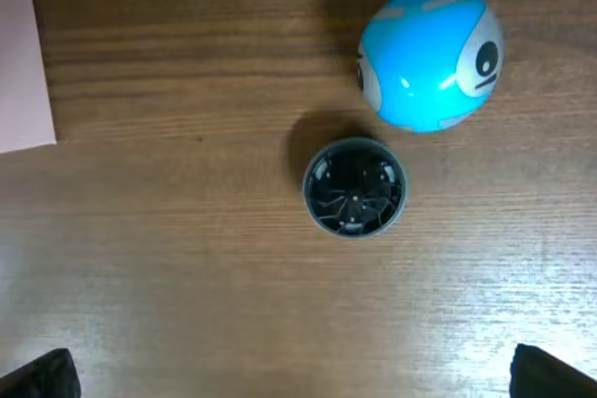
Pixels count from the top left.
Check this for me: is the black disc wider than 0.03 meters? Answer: Yes
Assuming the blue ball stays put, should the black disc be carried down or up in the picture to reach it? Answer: up
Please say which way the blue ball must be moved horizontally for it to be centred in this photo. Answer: left
